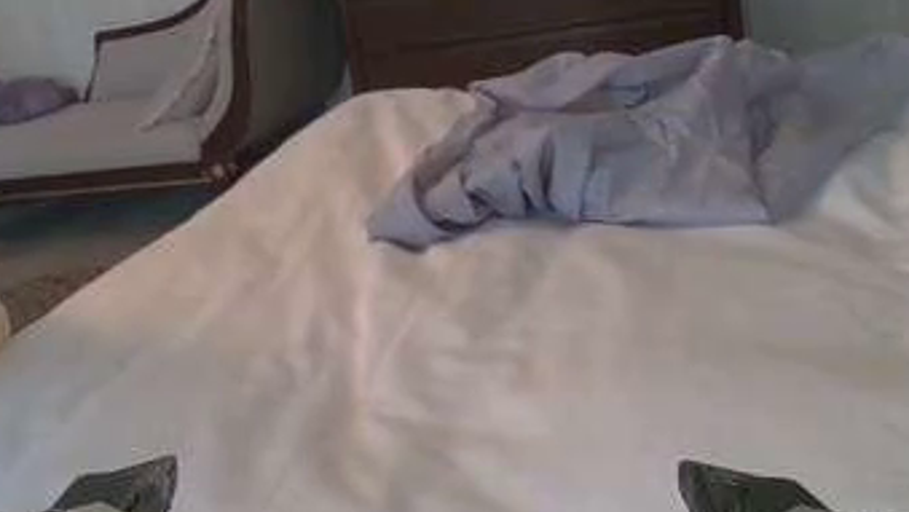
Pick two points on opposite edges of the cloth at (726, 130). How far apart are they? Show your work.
True size ≈ 50.7 cm
Opposite edges: (422, 154), (895, 118)
Size in pixels = √((895 − 422)² + (154 − 118)²) = 474 px
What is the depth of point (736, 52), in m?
1.100
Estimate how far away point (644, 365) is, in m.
0.677
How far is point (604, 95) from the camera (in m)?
1.088
